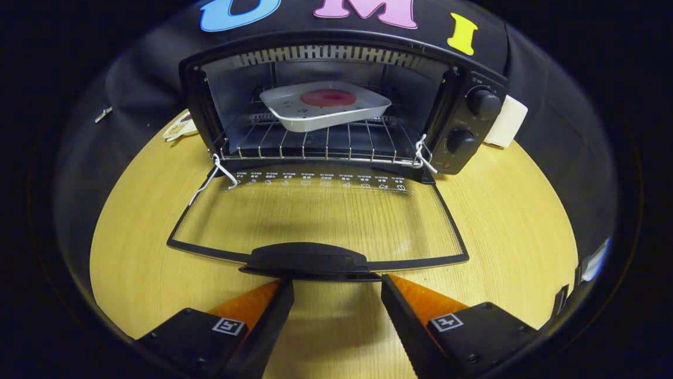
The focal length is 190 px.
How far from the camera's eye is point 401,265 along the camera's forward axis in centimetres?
15.9

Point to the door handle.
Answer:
(308, 258)

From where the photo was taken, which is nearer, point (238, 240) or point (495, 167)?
point (238, 240)

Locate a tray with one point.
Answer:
[326, 105]

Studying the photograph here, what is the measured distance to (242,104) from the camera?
22.3 centimetres

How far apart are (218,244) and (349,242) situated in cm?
13.9

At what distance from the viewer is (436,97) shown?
0.153m

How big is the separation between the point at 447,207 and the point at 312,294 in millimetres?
193

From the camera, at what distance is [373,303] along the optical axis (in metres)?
0.136

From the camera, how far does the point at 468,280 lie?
14.4 cm

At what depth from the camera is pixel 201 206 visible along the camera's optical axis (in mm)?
202

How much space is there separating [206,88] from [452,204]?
0.330 meters

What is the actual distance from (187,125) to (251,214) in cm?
36.4

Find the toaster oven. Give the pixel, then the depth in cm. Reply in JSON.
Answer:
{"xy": [463, 130], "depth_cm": 16.9}

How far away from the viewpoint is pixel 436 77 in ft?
0.461

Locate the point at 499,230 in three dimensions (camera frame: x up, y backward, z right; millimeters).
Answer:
(-59, -187, 224)

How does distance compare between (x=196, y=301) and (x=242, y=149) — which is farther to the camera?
(x=242, y=149)

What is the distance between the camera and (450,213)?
20.6 cm

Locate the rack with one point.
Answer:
[315,142]

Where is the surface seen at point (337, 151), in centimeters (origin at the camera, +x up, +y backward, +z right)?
(4.8, -20.7, 0.2)

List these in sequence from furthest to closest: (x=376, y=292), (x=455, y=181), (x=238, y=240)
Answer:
(x=455, y=181) → (x=238, y=240) → (x=376, y=292)
